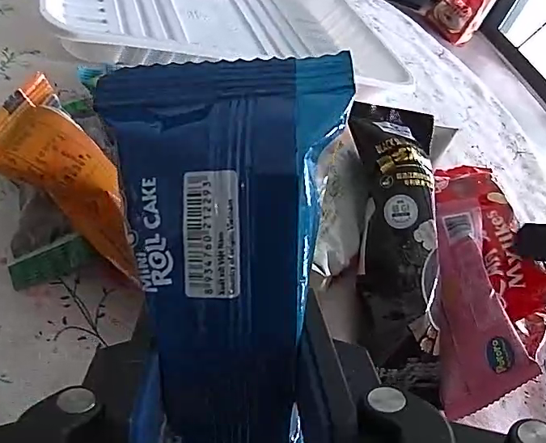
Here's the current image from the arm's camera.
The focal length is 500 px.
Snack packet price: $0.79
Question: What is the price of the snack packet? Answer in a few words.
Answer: It is $0.79.

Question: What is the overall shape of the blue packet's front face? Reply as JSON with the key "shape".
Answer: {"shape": "rectangle"}

Question: Where along the depth axis is the blue Mini Roll Cake packet at column 230, row 211, counting from the camera?
Answer: 8.8cm

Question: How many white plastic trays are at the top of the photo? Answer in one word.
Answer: One

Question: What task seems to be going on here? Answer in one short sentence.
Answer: A gripper seems to be picking up a snack packet from a pile of wrapped items.

Question: In this picture, how far from the camera is the spot at pixel column 38, row 335?
Answer: 16.0cm

